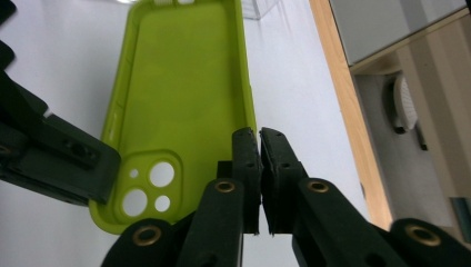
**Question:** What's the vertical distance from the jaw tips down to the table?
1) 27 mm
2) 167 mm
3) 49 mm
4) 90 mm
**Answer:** 2

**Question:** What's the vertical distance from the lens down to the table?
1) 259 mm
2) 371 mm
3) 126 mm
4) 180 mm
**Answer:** 1

